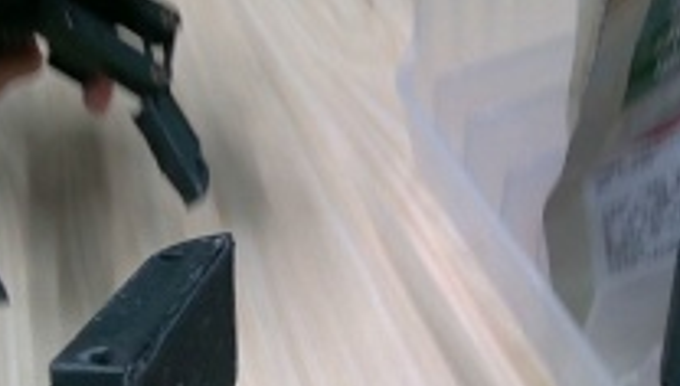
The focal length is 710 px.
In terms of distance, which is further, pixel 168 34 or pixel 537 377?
pixel 168 34

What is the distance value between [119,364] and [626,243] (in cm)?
15.9

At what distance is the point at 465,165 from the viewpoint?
24.8cm

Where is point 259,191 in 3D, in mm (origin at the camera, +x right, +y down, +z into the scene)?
(-35, 0, 317)

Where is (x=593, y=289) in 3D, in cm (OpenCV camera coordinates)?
(7.1, 2.7, 19.4)

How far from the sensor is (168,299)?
0.078 metres

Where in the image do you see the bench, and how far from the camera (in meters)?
(344, 377), 0.245 meters

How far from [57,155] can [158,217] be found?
7.5 cm

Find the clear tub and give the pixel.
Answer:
(508, 243)

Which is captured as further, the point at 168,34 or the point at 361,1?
the point at 361,1

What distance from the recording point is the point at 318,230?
296 mm

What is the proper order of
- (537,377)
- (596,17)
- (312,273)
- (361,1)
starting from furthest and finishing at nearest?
(361,1)
(312,273)
(537,377)
(596,17)

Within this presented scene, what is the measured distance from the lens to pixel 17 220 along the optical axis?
321mm

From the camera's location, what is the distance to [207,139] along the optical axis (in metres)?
0.347

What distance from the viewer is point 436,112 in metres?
0.263

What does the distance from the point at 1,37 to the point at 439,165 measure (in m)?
0.161

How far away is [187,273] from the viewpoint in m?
0.085

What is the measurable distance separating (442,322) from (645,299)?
0.080 meters

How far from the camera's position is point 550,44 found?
26.5 centimetres
